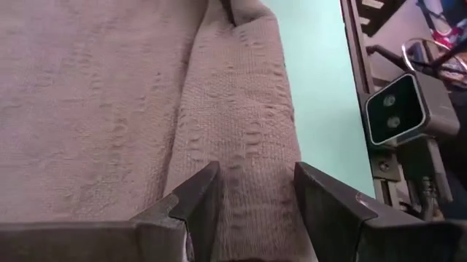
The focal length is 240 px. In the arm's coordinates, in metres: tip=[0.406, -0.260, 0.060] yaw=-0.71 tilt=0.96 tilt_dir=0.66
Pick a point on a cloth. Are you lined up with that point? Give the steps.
Cloth: pixel (144, 92)
Spot straight below the gripper: (257, 174)
Gap right in the picture ≈ -0.066 m
Gap up in the picture ≈ 0.069 m
Picture right, in the arm's axes = (cos(yaw), sin(yaw)) = (cos(-0.71), sin(-0.71)) = (0.758, -0.652)
Picture up, in the arm's axes = (-sin(yaw), cos(yaw)) = (0.652, 0.758)
Move = gap right × picture right + gap up × picture up = -0.066 × (0.758, -0.652) + 0.069 × (0.652, 0.758) = (-0.005, 0.095) m
Goal = tip + move = (0.406, -0.260) + (-0.005, 0.095) = (0.401, -0.165) m
Distance to move = √((-0.005)² + 0.095²) = 0.095 m
Lined up (within 0.02 m)? 0.095 ≥ 0.02, so no
